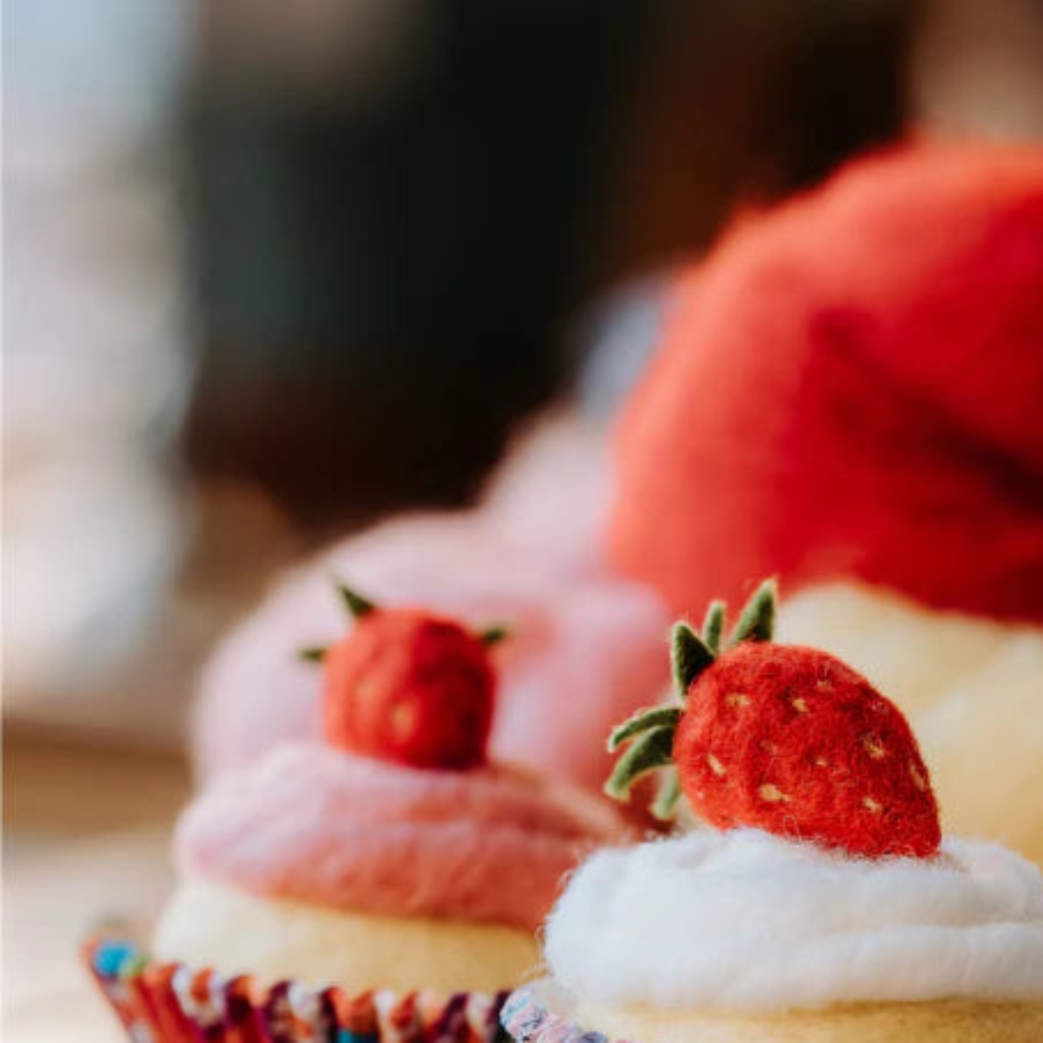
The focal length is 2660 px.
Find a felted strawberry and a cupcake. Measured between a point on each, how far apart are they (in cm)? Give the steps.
Felted strawberry: at (781, 742), depth ≈ 28.0 cm
Cupcake: at (813, 1018), depth ≈ 27.8 cm
Gap in the image plane ≈ 2.9 cm
Depth gap = 28.0 - 27.8 = 0.2 cm
Straight-line distance = √(gap in the image plane² + depth gap²) = √(2.9² + 0.2²) = 2.9 cm
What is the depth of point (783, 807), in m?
0.281
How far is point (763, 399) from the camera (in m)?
0.357
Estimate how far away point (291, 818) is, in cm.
32.2
